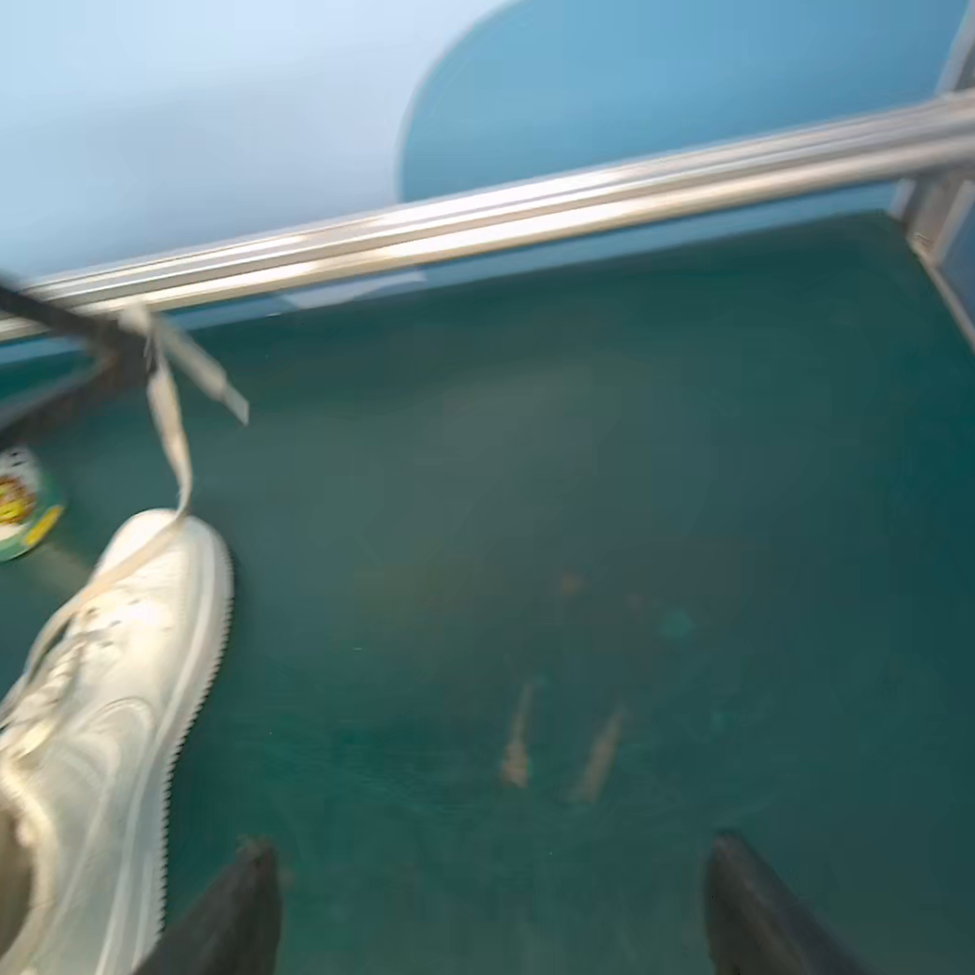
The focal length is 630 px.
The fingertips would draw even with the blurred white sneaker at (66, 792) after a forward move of 5.6 inches.
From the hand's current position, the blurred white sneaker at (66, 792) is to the left.
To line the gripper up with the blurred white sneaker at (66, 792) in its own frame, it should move 7.4 inches to the left and 6.0 inches down.
